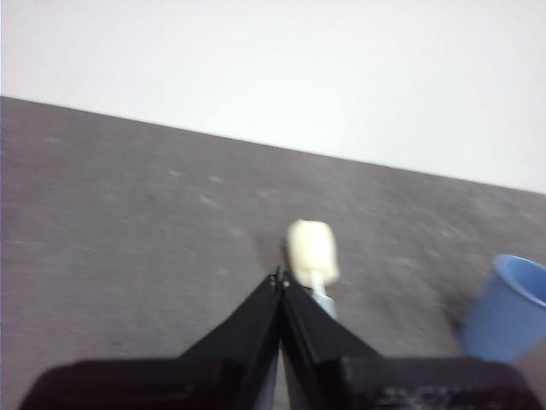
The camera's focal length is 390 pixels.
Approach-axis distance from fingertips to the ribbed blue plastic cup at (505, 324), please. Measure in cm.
Around 21.3 centimetres.
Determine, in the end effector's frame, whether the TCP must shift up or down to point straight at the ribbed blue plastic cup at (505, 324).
Down.
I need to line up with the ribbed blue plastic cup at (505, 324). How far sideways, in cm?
Right 22.9 centimetres.
